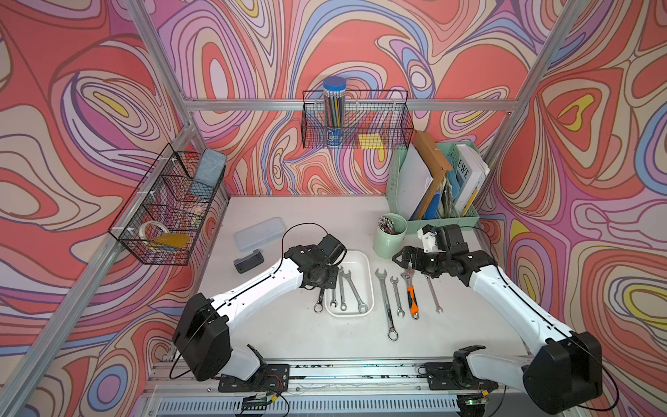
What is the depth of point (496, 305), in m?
0.52
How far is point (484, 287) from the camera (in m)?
0.54
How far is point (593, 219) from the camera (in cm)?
65.9
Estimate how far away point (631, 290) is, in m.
0.58
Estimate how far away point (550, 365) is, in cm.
39.6
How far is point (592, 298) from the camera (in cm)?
66.4
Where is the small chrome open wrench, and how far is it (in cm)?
(400, 311), 87.8 cm
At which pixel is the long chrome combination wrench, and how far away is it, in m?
(393, 334), 0.829 m
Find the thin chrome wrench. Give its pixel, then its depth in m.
(438, 308), 0.881 m
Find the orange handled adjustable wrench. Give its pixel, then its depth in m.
(412, 297), 0.897 m
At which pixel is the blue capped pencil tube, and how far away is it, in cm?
(334, 103), 75.4 cm
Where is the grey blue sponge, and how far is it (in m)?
(211, 165), 0.820 m
